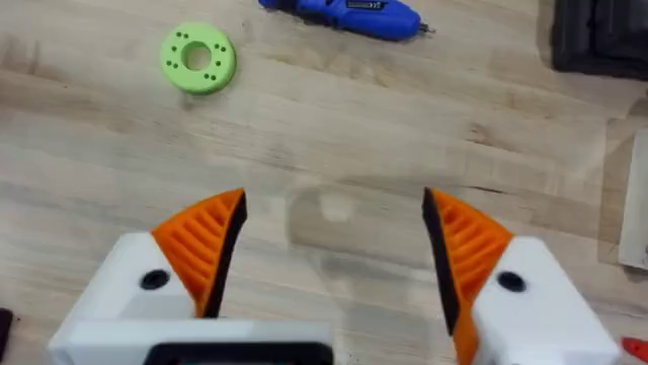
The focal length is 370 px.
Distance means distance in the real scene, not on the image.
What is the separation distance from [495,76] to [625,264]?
1.002 feet

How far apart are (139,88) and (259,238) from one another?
24.8 centimetres

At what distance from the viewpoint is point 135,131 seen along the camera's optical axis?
0.475 m

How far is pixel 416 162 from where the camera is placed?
1.619ft

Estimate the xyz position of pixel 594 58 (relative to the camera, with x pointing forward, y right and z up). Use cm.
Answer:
(45.7, 32.9, 14.7)

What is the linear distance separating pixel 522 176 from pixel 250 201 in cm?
36.6

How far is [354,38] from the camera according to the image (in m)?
0.495

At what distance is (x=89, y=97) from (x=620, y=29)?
63.2 centimetres

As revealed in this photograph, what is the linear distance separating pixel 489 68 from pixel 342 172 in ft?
0.808

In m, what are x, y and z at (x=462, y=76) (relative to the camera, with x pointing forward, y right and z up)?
(0.501, 0.181, 0.136)

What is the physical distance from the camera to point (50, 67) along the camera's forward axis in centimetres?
47.2

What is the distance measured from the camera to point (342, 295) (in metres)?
0.482

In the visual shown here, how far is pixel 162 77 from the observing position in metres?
0.479

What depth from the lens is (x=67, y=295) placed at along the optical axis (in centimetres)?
46.5

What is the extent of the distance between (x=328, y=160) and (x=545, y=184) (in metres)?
0.296

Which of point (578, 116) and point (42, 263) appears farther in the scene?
point (578, 116)

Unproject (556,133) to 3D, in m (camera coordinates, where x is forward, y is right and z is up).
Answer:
(0.505, 0.312, 0.060)

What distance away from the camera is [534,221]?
49.9 cm

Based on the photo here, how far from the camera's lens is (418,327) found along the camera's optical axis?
486 millimetres
